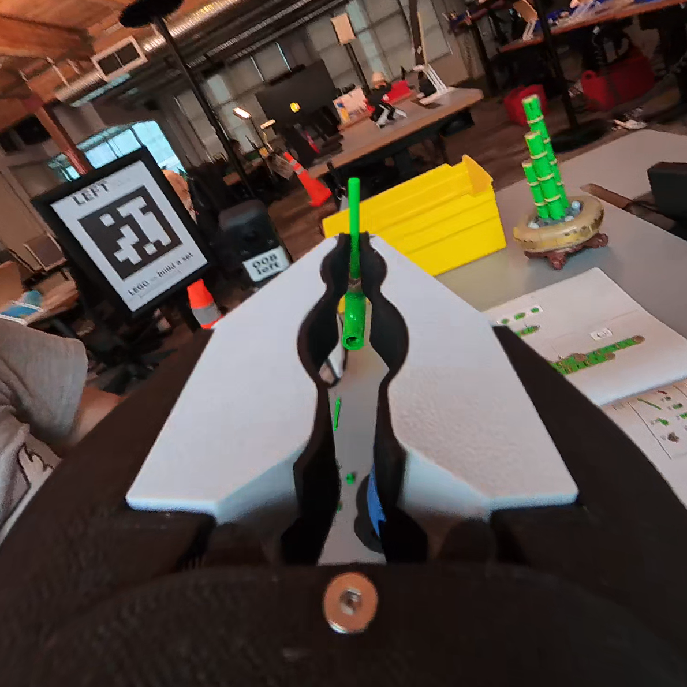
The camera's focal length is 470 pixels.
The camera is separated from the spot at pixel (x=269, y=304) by 10.3 cm.
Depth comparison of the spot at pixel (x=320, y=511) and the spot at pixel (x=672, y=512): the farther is the spot at pixel (x=320, y=511).
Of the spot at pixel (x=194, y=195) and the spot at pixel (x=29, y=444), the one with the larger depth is the spot at pixel (x=194, y=195).
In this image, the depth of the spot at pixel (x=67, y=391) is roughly 49.7 cm.
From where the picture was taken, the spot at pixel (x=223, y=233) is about 40.3 cm away.
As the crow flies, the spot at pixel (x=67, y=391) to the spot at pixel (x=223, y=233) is 24.4 cm.
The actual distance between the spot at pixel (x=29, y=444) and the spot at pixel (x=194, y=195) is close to 325.8 cm.
